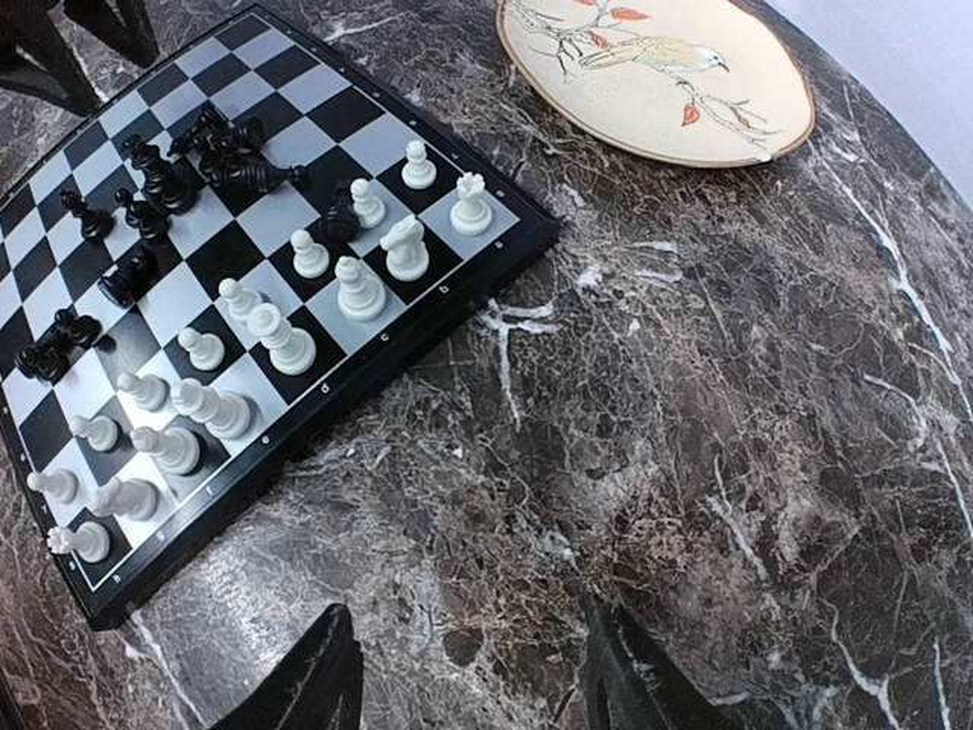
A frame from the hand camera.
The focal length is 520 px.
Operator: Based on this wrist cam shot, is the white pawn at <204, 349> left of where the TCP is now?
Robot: yes
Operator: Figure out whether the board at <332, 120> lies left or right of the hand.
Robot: left
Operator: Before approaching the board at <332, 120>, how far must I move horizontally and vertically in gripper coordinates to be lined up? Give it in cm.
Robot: left by 7.4, then up by 9.7
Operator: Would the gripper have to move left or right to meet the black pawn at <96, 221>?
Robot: left
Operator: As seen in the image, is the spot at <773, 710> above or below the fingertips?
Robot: below
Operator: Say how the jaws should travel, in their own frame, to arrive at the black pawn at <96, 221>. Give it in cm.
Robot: left by 19.8, then up by 6.2, then forward by 16.6
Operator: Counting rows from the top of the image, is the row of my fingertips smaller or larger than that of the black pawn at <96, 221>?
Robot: larger
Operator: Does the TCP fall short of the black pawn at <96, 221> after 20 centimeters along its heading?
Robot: no
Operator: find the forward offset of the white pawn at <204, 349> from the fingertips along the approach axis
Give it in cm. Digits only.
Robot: 11.8
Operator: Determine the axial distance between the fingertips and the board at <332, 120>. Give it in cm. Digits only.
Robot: 21.4
